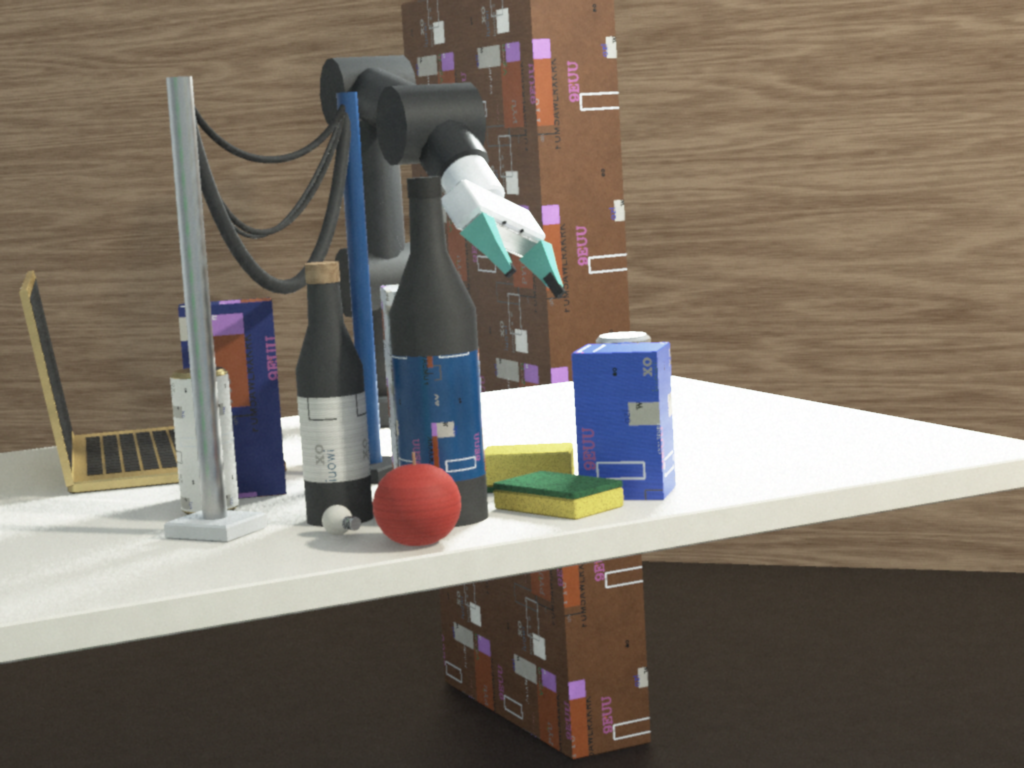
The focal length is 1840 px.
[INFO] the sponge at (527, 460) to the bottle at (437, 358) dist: 0.20 m
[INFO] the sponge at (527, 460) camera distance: 1.73 m
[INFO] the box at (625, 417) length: 0.14 m
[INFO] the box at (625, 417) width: 0.09 m
